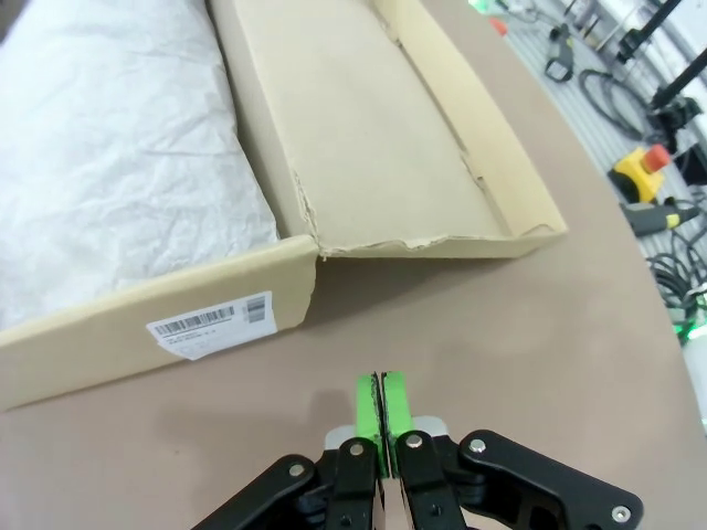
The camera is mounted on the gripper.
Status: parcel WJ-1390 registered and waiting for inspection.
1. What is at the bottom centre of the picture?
It is a black gripper with green fingertips.
2. the depth at the point at 207,69 in cm? Round it.
21cm
3. Can you see whether the labelled box wall at pixel 145,320 or the point at 624,69 is farther from the camera?
The point at 624,69
4. I want to know how far the point at 113,410 is from the labelled box wall at pixel 145,320. Measure in cm. Round it.
11cm
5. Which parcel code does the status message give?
WJ-1390
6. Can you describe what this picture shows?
A black gripper with bright green fingertips points toward an open cardboard box with white wrapping inside, on a brownish surface with cables and equipment off to the right.
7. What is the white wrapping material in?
The white wrapping material is in the open cardboard box.
